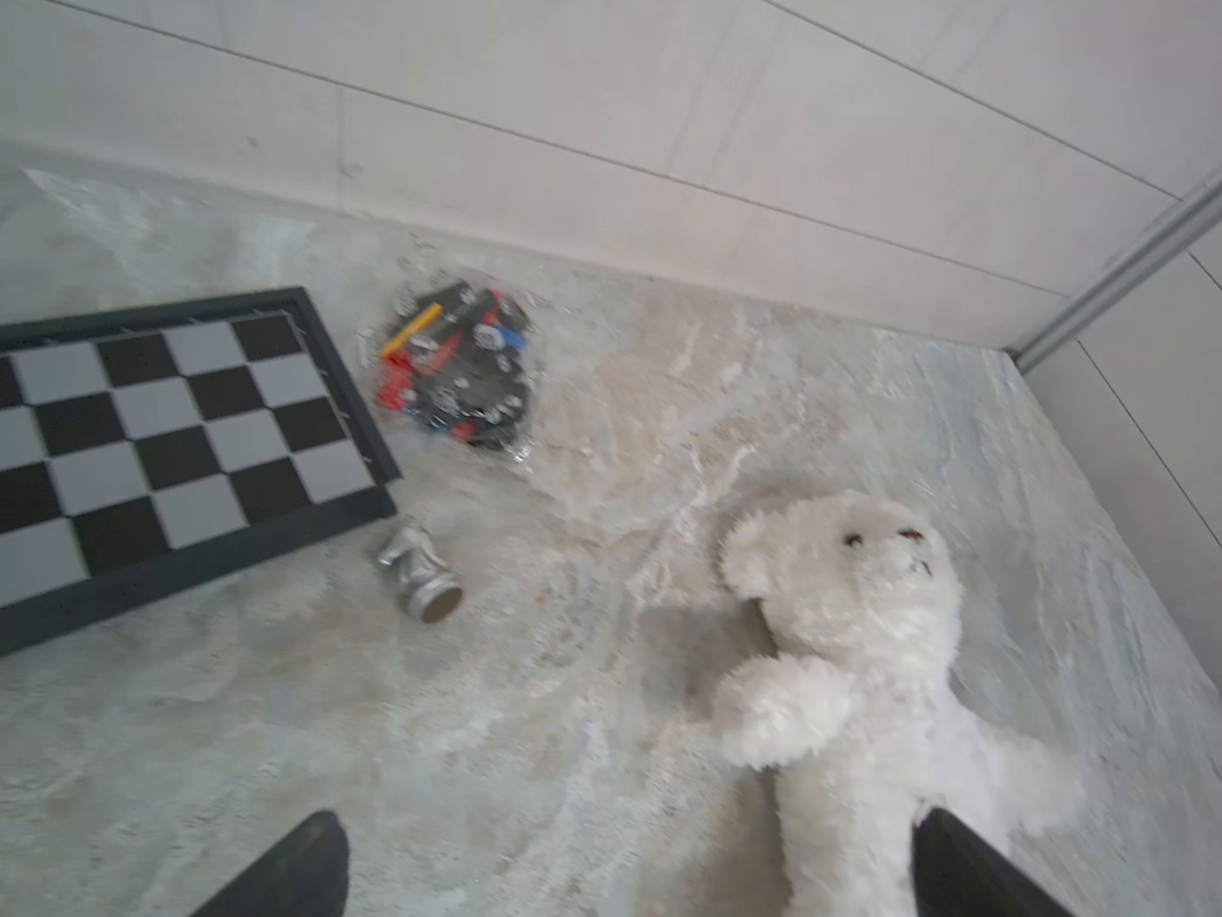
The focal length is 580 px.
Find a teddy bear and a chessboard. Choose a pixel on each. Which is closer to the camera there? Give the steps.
Teddy bear: at (849, 713), depth ~ 29.3 cm
Chessboard: at (66, 466), depth ~ 23.9 cm
Depths: 23.9 < 29.3
Closer to the camera: chessboard
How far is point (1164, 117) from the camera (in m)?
0.523
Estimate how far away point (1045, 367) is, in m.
0.743
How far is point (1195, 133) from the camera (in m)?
0.545
